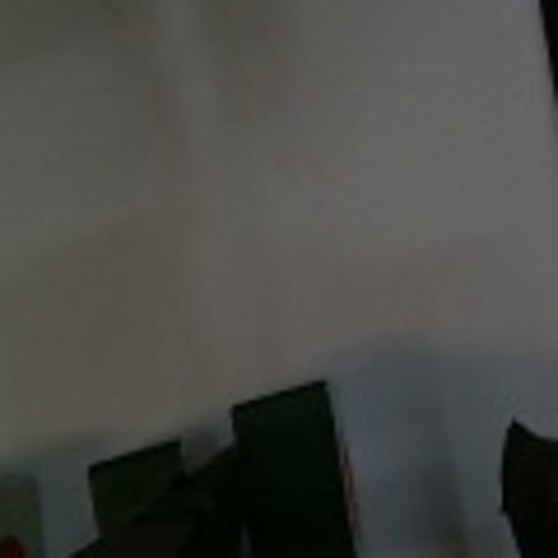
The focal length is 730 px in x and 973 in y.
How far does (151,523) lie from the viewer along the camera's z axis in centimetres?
11.0

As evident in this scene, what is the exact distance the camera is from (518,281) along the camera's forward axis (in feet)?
0.58

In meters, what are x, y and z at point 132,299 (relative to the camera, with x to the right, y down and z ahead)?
(-0.037, 0.004, 0.188)

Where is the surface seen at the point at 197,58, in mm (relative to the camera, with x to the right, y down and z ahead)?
(-20, -41, 191)

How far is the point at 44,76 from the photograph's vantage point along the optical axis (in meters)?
0.20

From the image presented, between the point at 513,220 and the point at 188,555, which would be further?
the point at 513,220

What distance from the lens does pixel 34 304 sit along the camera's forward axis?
0.19m

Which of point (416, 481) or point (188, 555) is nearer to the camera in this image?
point (188, 555)

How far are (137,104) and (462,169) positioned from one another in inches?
3.26

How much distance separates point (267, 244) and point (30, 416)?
0.225 ft

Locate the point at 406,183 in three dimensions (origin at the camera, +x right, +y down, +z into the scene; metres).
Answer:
(0.032, -0.018, 0.182)

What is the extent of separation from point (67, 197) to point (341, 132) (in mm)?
70

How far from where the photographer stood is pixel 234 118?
0.19 m

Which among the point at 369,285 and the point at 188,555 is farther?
the point at 369,285

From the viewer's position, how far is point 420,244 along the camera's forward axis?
0.592ft

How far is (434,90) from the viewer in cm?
18.3

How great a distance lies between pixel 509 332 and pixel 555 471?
65 millimetres

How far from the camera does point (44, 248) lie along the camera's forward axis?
191 millimetres

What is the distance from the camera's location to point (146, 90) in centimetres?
19.2

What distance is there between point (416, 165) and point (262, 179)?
0.04 metres
